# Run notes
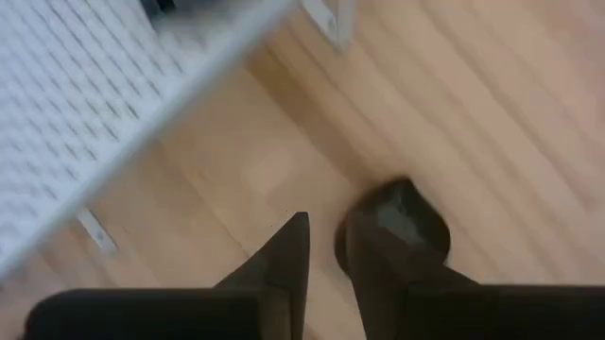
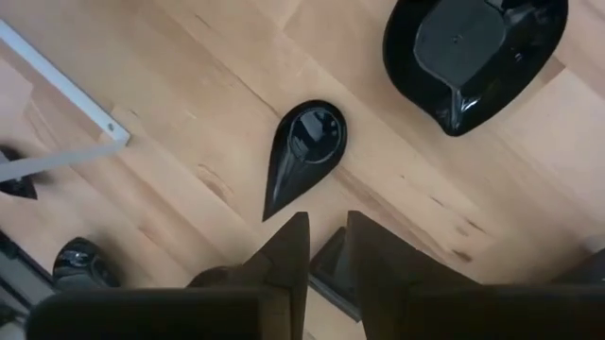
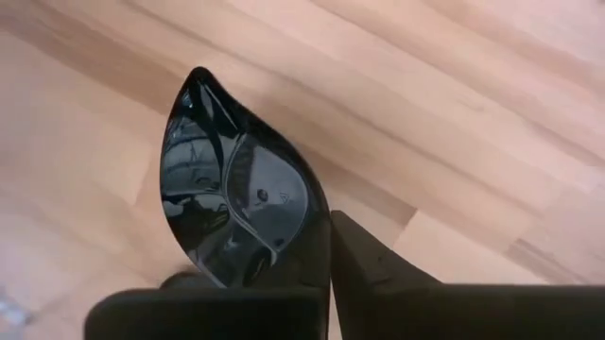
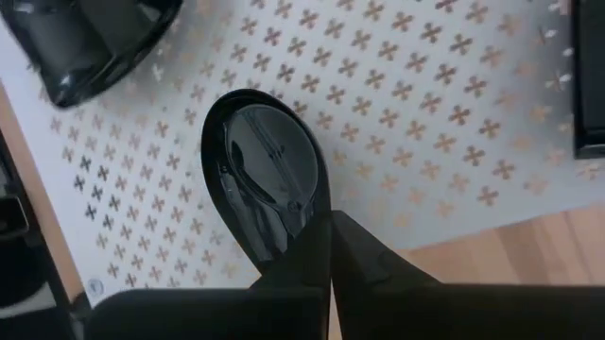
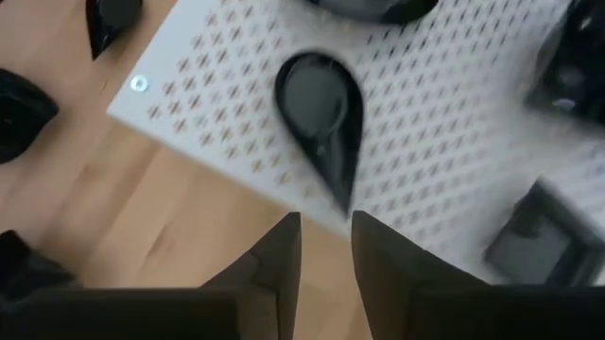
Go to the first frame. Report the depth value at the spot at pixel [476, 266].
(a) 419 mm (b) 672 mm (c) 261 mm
(c)
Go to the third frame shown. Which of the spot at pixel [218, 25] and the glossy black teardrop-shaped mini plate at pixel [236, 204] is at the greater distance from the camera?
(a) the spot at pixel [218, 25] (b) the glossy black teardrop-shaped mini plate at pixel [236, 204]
(a)
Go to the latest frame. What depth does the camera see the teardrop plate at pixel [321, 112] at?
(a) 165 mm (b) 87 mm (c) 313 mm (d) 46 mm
(a)
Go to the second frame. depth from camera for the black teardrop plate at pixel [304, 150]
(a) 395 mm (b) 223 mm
(b)
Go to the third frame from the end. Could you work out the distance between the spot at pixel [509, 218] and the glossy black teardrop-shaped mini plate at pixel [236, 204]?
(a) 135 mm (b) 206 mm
(a)
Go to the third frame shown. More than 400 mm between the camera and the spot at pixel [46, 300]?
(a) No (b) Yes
(a)
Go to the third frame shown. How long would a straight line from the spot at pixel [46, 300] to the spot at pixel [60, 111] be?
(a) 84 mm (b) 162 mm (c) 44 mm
(b)
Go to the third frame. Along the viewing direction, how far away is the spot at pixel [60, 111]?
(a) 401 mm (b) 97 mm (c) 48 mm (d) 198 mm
(d)
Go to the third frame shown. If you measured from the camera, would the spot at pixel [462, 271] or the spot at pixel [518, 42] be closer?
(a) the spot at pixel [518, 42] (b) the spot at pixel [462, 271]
(a)
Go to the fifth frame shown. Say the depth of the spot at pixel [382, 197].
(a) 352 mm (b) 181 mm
(b)
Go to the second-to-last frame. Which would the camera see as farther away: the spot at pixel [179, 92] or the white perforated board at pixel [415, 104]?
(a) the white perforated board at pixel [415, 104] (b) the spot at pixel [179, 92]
(b)
